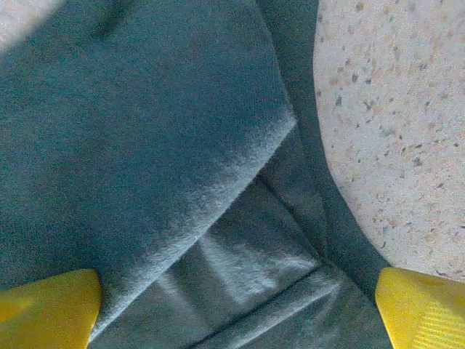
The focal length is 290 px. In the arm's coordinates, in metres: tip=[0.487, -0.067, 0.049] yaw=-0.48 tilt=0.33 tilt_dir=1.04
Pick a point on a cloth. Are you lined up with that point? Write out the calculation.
Cloth: pixel (146, 110)
Spot straight below the gripper: (236, 255)
Offset right in the image ≈ -0.034 m
Offset up in the image ≈ 0.058 m
Image right, in the arm's axes = (cos(yaw), sin(yaw)) = (cos(-0.48), sin(-0.48)) = (0.887, -0.462)
Image up, in the arm's axes = (-sin(yaw), cos(yaw)) = (0.462, 0.887)
Move = offset right × image right + offset up × image up = -0.034 × (0.887, -0.462) + 0.058 × (0.462, 0.887) = (-0.003, 0.067) m
New position = tip + move = (0.487, -0.067) + (-0.003, 0.067) = (0.484, 0.000) m
Length of the move = √((-0.003)² + 0.067²) = 0.067 m
Lined up (within 0.02 m)? 0.067 ≥ 0.02, so no
